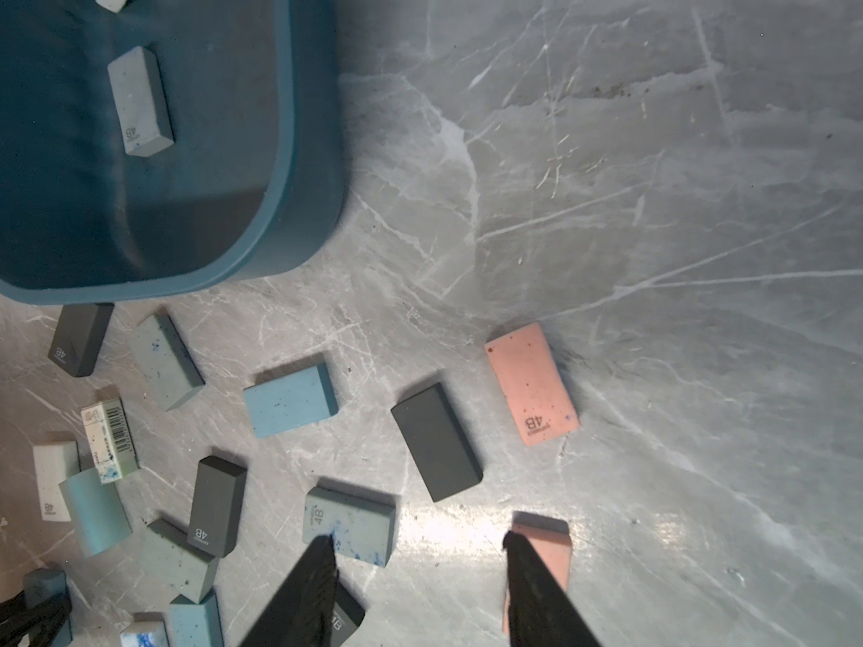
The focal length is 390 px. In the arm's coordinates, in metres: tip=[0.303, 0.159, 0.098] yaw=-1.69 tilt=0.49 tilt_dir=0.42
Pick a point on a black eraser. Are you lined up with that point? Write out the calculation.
Black eraser: at (427, 420)
Spot straight below the gripper: (468, 451)
Error right in the image ≈ -0.020 m
Error up in the image ≈ 0.012 m
Image right, in the arm's axes = (cos(yaw), sin(yaw)) = (cos(-1.69), sin(-1.69)) = (-0.119, -0.993)
Image up, in the arm's axes = (-sin(yaw), cos(yaw)) = (0.993, -0.119)
Move = error right × image right + error up × image up = -0.020 × (-0.119, -0.993) + 0.012 × (0.993, -0.119) = (0.014, 0.018) m
New position = tip + move = (0.303, 0.159) + (0.014, 0.018) = (0.317, 0.177) m
Length of the move = √(0.014² + 0.018²) = 0.023 m
Lined up (within 0.02 m)? 0.023 ≥ 0.02, so no
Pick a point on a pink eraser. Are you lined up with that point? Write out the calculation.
Pink eraser: at (522, 362)
Spot straight below the gripper: (468, 451)
Error right in the image ≈ 0.022 m
Error up in the image ≈ 0.038 m
Image right, in the arm's axes = (cos(yaw), sin(yaw)) = (cos(-1.69), sin(-1.69)) = (-0.119, -0.993)
Image up, in the arm's axes = (-sin(yaw), cos(yaw)) = (0.993, -0.119)
Move = error right × image right + error up × image up = 0.022 × (-0.119, -0.993) + 0.038 × (0.993, -0.119) = (0.035, -0.026) m
New position = tip + move = (0.303, 0.159) + (0.035, -0.026) = (0.338, 0.133) m
Length of the move = √(0.035² + (-0.026)²) = 0.044 m
Lined up (within 0.02 m)? 0.044 ≥ 0.02, so no
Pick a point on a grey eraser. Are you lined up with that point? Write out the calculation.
Grey eraser: at (135, 75)
Spot straight below the gripper: (468, 451)
Error right in the image ≈ -0.172 m
Error up in the image ≈ 0.169 m
Image right, in the arm's axes = (cos(yaw), sin(yaw)) = (cos(-1.69), sin(-1.69)) = (-0.119, -0.993)
Image up, in the arm's axes = (-sin(yaw), cos(yaw)) = (0.993, -0.119)
Move = error right × image right + error up × image up = -0.172 × (-0.119, -0.993) + 0.169 × (0.993, -0.119) = (0.188, 0.151) m
New position = tip + move = (0.303, 0.159) + (0.188, 0.151) = (0.491, 0.310) m
Length of the move = √(0.188² + 0.151²) = 0.241 m
Lined up (within 0.02 m)? 0.241 ≥ 0.02, so no
